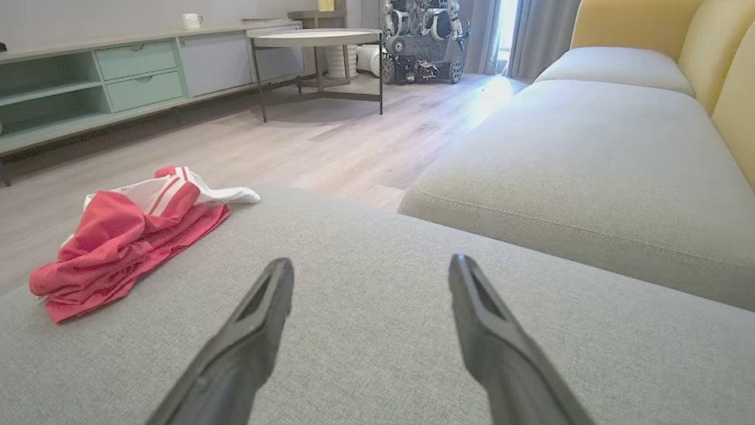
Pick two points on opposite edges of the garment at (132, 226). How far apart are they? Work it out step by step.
Actual span ≈ 9.4 cm
Edge pixels: (107, 191), (159, 265)
Apparent span = sqrt((159 - 107)^2 + (265 - 191)^2) = 90 px
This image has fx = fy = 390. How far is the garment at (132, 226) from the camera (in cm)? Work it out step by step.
Distance = focal length * actual span / apparent span = 390 * 9.4 / 90 = 40.7 cm
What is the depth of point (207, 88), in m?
2.285
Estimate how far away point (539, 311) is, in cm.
33.9
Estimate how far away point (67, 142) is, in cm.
211.7
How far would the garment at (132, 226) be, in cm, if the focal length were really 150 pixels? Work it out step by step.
Distance = focal length * actual span / apparent span = 150 * 9.4 / 90 = 15.7 cm
